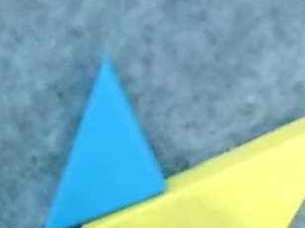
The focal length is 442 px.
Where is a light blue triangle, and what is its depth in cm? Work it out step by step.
Position in the image: (105, 160)
Opposite edges: (72, 146), (163, 178)
Size in pixels = √((163 - 72)² + (178 - 146)²) = 96 px
Real size ≈ 2.3 cm
Depth = focal length · real size / size in pixels = 442 · 2.3 / 96 = 10.6 cm
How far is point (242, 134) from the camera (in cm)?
11.0
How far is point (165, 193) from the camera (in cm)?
10.5
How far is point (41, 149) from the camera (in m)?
0.112
